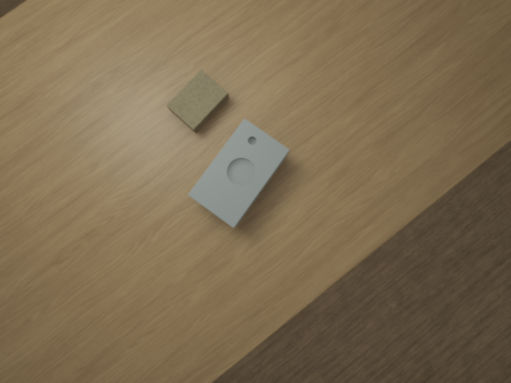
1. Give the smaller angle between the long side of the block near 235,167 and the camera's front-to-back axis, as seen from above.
37°.
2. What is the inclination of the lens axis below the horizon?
85°.
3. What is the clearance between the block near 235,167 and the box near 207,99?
59 mm.
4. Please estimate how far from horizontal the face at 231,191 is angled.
0°.
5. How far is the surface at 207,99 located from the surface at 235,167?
135 mm.
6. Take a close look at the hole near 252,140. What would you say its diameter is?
14 mm.
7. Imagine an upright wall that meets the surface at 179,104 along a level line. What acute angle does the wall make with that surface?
90°.
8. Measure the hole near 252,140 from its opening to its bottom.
7 mm.
